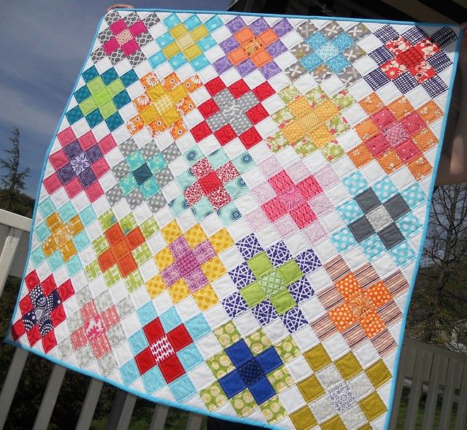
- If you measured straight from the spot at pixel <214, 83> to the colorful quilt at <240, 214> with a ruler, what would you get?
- Straight line: 0.39 meters.
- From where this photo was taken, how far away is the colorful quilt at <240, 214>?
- 1.72 meters or so.
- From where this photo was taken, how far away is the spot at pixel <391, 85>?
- 1.72 meters or so.
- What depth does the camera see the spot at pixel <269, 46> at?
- Approximately 1.84 meters.
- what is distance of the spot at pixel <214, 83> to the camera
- Approximately 1.86 meters.
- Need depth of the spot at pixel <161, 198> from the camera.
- Its depth is about 1.81 meters.
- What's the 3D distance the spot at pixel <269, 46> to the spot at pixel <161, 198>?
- roughly 0.50 meters
